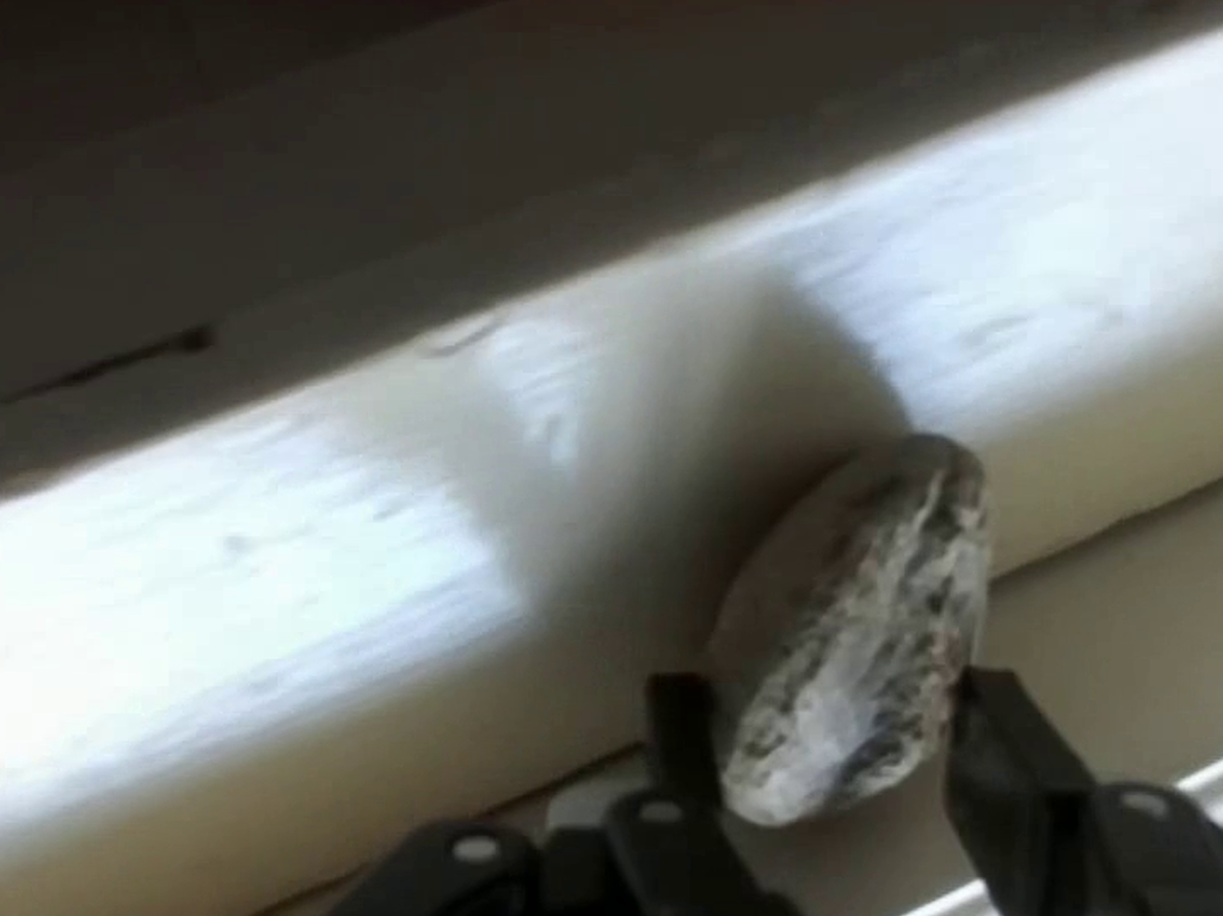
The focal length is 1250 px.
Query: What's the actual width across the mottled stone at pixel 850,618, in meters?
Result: 0.031 m
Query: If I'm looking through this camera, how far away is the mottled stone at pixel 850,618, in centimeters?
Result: 15.0 cm
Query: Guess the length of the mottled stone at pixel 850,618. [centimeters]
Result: 5.2 cm
